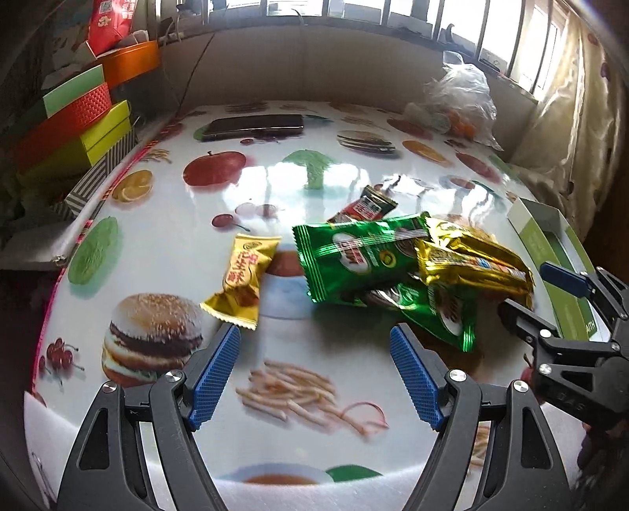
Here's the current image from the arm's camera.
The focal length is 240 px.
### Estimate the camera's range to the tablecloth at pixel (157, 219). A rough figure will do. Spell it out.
Twenty-one centimetres

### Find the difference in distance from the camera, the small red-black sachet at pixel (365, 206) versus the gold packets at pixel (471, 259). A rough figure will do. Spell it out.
Six centimetres

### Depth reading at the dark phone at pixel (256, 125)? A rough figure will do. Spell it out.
Thirty-three centimetres

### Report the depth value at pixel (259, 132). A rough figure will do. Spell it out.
Thirty-three centimetres

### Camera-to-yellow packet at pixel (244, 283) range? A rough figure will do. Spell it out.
Fifteen centimetres

